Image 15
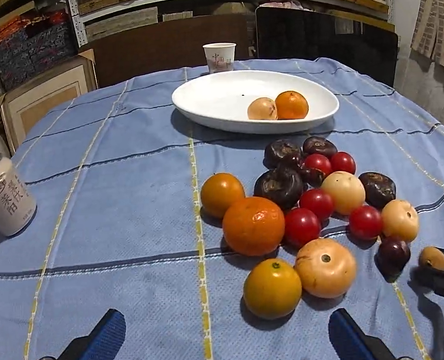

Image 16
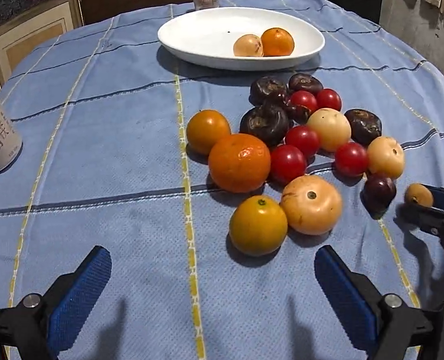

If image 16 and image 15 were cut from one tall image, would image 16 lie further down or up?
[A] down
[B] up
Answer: A
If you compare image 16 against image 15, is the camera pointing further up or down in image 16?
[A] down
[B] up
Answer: A
